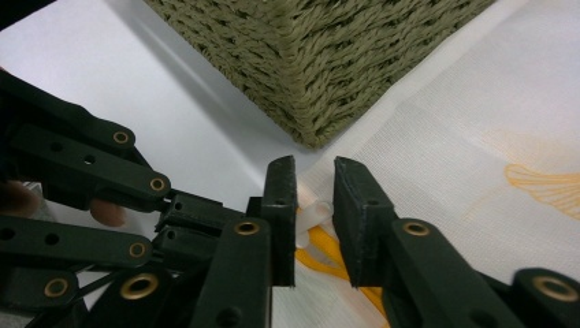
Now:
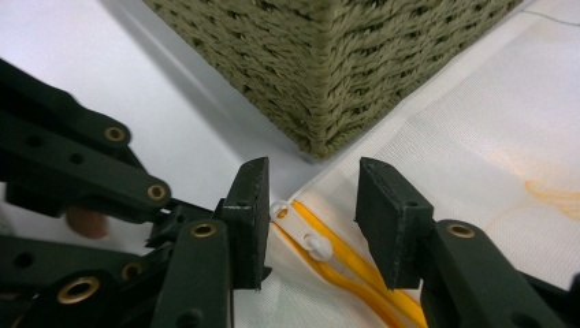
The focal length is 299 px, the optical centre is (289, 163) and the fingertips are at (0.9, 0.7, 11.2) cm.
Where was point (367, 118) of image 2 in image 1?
[356, 107]
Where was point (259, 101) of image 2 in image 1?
[256, 98]
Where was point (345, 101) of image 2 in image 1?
[328, 93]
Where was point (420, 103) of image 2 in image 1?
[411, 87]
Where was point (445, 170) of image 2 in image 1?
[432, 153]
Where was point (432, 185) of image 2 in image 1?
[419, 168]
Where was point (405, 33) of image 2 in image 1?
[381, 23]
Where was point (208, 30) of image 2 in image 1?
[207, 36]
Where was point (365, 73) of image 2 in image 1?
[345, 65]
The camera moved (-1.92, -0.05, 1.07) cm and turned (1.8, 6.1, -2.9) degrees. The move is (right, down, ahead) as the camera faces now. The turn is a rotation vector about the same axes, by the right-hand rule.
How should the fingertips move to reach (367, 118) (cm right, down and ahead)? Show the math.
In image 1: (356, 107)
Lens distortion: small
Corrected for the turn = (356, 107) rotated by (-1.8, -6.1, 2.9) degrees = (325, 120)
Shift in x = 325 - 367 = -42 px
Pixels from centre = 325 - 289 = 36 px
Depth = (focal length · move right - pixels from centre · move ahead) / shift = (299 · (-1.92) - 36 · 1.07) / (-42) = (-574.08 - 38.52) / (-42) = -612.6 / (-42) = 14.6 cm
Right of the camera = (x - centre x) · depth / focal length = (367 - 289) · 14.6 / 299 = 3.8 cm
Down from the camera = (y - centre y) · depth / focal length = (118 - 163) · 14.6 / 299 = -2.2 cm
From the fingertips = (right, down, depth) - fingertips = (3.8, -2.2, 14.6) - (0.9, 0.7, 11.2) = (2.9, -2.9, 3.4) cm
Between the fingers? no
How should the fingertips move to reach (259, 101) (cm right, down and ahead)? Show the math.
In image 1: (256, 98)
Lens distortion: small
Corrected for the turn = (256, 98) rotated by (-1.8, -6.1, 2.9) degrees = (227, 104)
Shift in x = 227 - 259 = -32 px
Pixels from centre = 227 - 289 = -62 px
Depth = (focal length · move right - pixels from centre · move ahead) / shift = (299 · (-1.92) - (-62) · 1.07) / (-32) = (-574.08 - (-66.34)) / (-32) = -507.74 / (-32) = 15.9 cm
Right of the camera = (x - centre x) · depth / focal length = (259 - 289) · 15.9 / 299 = -1.6 cm
Down from the camera = (y - centre y) · depth / focal length = (101 - 163) · 15.9 / 299 = -3.3 cm
From the fingertips = (right, down, depth) - fingertips = (-1.6, -3.3, 15.9) - (0.9, 0.7, 11.2) = (-2.5, -4.0, 4.7) cm
Between the fingers? no
